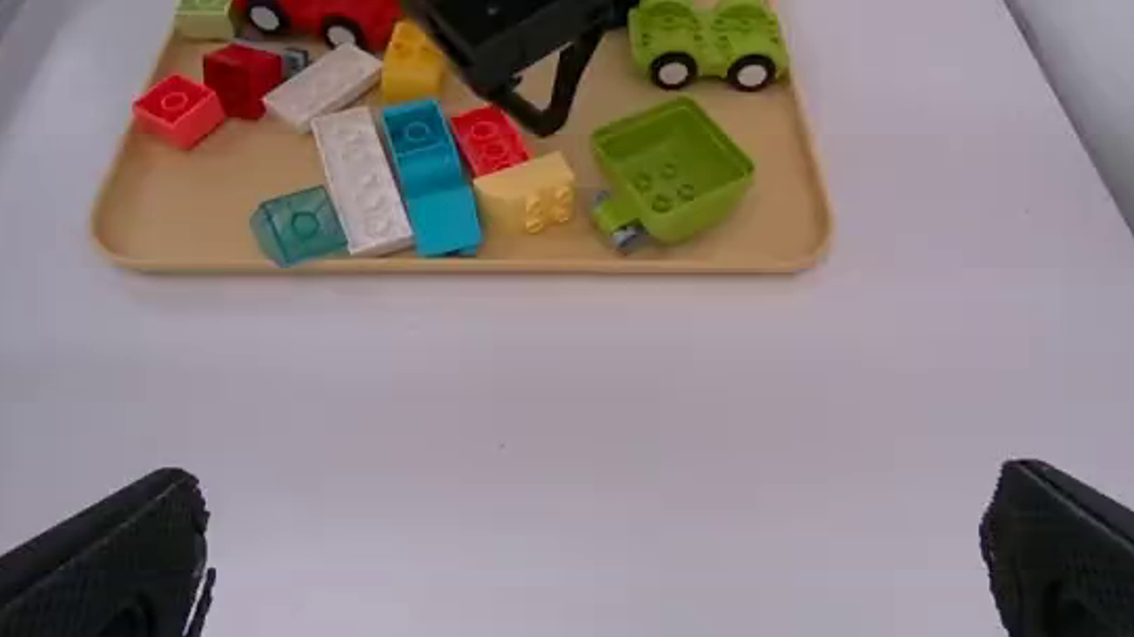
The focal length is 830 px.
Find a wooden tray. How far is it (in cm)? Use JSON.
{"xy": [170, 210], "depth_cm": 42.6}
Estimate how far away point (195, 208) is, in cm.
42.8
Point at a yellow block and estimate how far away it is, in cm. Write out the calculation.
Pixel: (531, 195)
Edge pixels: (485, 213), (573, 181)
Apparent size = √((573 - 485)² + (213 - 181)²) = 94 px
Physical size ≈ 4.7 cm
Depth = focal length × physical size / apparent size = 830 × 4.7 / 94 = 41.5 cm
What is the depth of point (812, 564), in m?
0.337
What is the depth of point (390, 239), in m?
0.403
